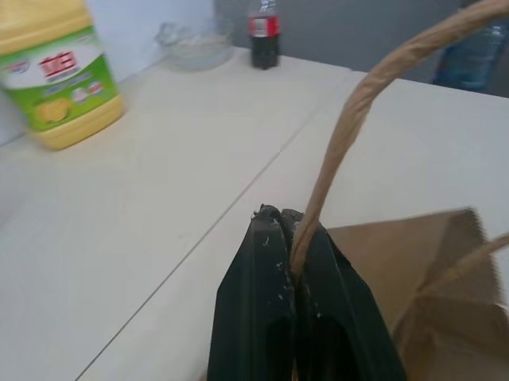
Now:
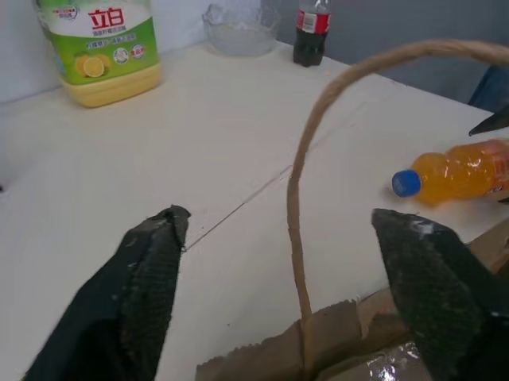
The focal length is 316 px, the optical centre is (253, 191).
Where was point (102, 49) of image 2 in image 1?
[59, 93]
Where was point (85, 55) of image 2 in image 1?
[44, 103]
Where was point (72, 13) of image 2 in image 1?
[23, 66]
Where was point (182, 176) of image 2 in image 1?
[155, 204]
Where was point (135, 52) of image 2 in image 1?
[93, 89]
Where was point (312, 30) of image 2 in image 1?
[265, 34]
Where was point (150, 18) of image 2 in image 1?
[102, 54]
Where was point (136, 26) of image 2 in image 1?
[88, 65]
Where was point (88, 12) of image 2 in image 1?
[38, 62]
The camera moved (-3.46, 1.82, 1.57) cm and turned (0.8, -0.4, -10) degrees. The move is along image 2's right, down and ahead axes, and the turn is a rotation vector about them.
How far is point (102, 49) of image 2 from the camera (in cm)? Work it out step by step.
Same point in image 1: (59, 93)
Lens distortion: small
Corrected for the turn = (59, 93) rotated by (-0.8, 0.4, 10) degrees = (82, 67)
Disparity in x = 82 − 102 = -20 px
Pixels from centre = 82 − 253 = -171 px
Depth = (focal length × move right − pixels from centre × move ahead) / disparity = (316 × (-3.46) − (-171) × 1.57) / (-20) = (-1093.36 − (-268.47)) / (-20) = -824.89 / (-20) = 41.2 cm
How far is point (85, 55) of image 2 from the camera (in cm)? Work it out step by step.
Same point in image 1: (44, 103)
Lens distortion: small
Corrected for the turn = (44, 103) rotated by (-0.8, 0.4, 10) degrees = (66, 74)
Disparity in x = 66 − 85 = -19 px
Pixels from centre = 66 − 253 = -187 px
Depth = (focal length × move right − pixels from centre × move ahead) / disparity = (316 × (-3.46) − (-187) × 1.57) / (-19) = (-1093.36 − (-293.59)) / (-19) = -799.77 / (-19) = 42.1 cm
